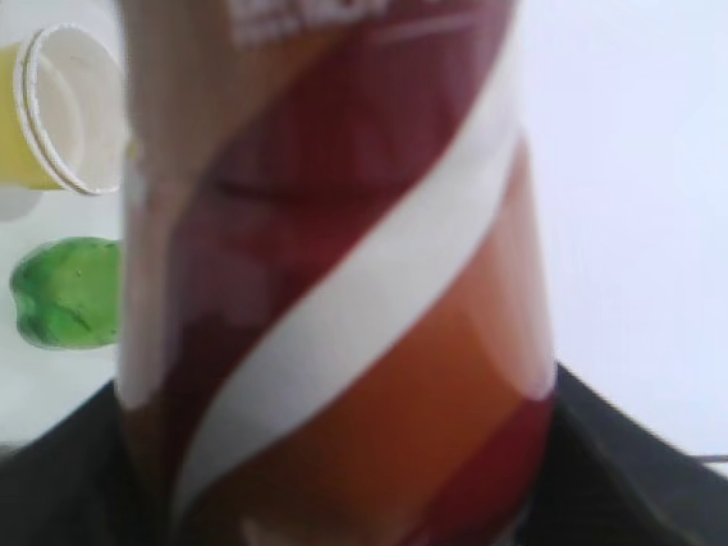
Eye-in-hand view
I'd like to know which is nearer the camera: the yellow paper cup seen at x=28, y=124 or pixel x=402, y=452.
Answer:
Pixel x=402, y=452.
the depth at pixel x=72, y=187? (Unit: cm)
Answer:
27.1 cm.
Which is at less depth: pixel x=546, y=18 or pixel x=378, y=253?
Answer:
Pixel x=378, y=253.
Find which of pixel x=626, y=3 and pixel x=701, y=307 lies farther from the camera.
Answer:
Pixel x=701, y=307.
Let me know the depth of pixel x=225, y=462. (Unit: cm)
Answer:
7.3 cm.
